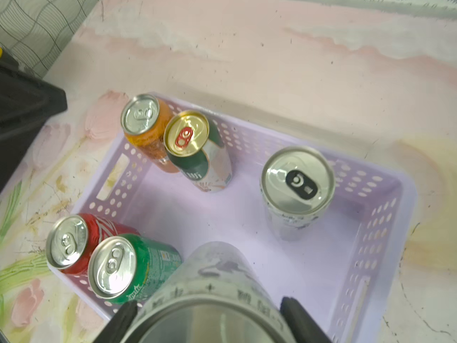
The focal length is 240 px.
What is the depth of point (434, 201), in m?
0.280
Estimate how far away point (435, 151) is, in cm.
29.8
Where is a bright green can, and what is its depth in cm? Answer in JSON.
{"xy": [131, 264], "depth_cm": 23.2}
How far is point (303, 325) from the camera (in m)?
0.077
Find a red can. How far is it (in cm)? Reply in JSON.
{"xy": [77, 233], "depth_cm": 26.2}
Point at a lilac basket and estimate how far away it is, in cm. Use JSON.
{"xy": [335, 269], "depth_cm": 28.1}
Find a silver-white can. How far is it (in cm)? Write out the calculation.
Pixel: (297, 177)
Endpoints: (266, 163), (320, 215)
Size in pixels = √((320 - 266)² + (215 - 163)²) = 75 px
Physical size ≈ 5.6 cm
Depth = focal length × physical size / size in pixels = 240 × 5.6 / 75 = 17.9 cm
